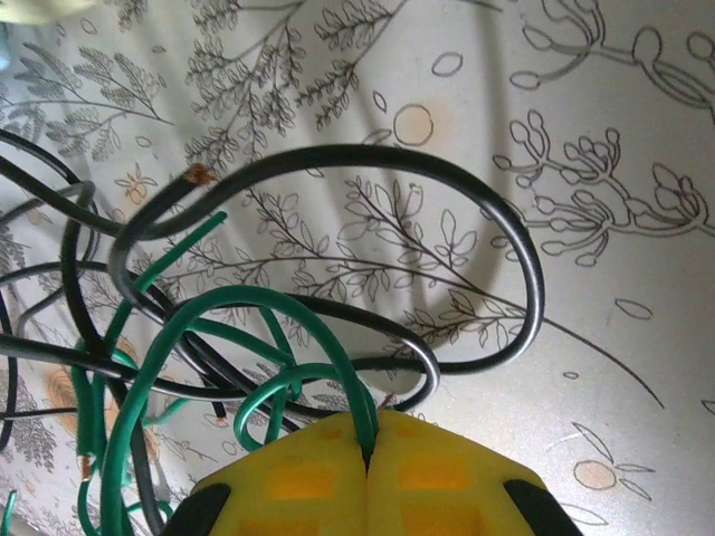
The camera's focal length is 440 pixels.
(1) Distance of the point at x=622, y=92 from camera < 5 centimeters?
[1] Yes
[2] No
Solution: [2]
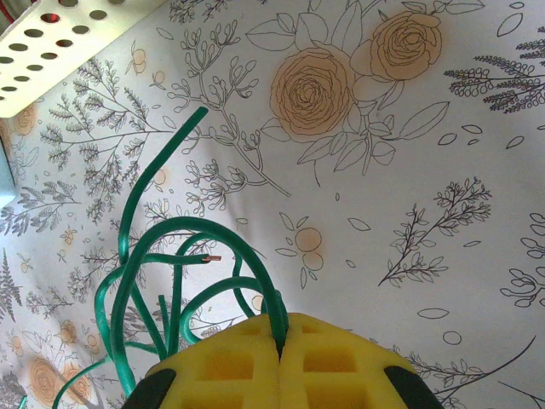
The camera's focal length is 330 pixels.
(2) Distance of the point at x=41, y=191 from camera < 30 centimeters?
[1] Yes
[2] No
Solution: [1]
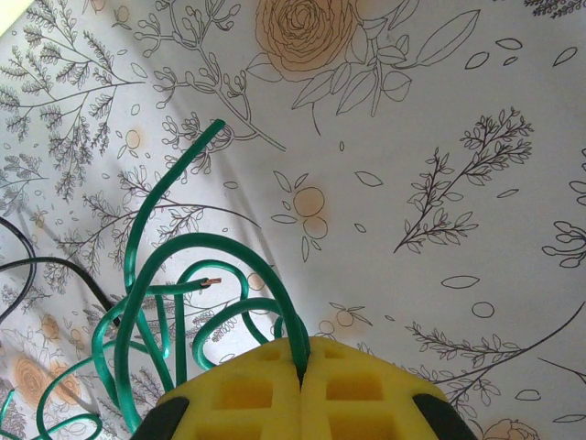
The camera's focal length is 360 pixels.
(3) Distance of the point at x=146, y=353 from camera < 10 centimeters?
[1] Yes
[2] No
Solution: [2]
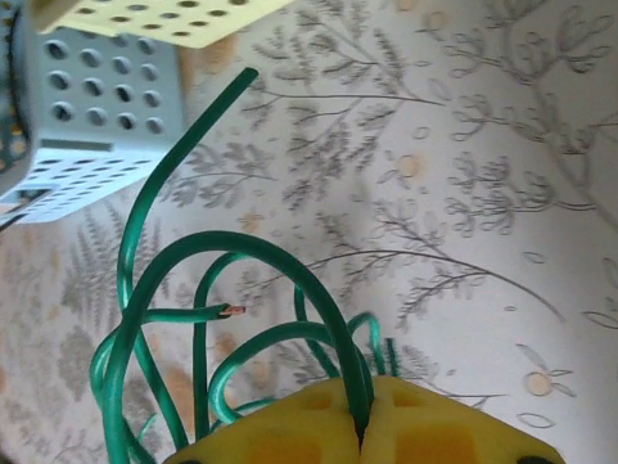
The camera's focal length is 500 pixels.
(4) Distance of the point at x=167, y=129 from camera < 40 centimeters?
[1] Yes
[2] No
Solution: [1]
